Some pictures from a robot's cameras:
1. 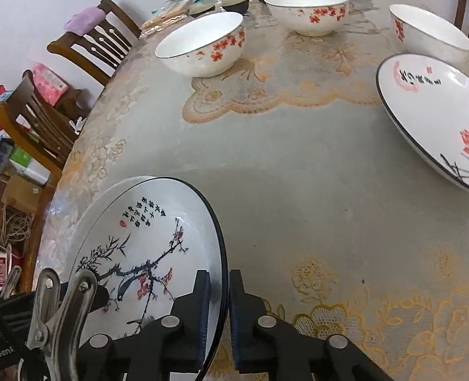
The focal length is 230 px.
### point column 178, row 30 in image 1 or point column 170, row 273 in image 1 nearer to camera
Should be point column 170, row 273 in image 1.

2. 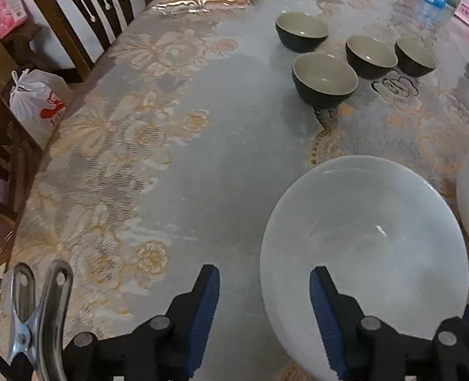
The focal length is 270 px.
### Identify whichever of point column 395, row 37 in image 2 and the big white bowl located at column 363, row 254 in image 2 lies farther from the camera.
I think point column 395, row 37 in image 2.

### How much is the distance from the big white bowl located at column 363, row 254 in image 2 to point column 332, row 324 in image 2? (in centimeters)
Roughly 9.3 centimeters.

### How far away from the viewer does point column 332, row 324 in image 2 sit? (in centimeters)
The depth is 7.6 centimeters.

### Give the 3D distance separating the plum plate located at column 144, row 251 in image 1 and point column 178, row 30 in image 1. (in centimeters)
Just about 31.9 centimeters.

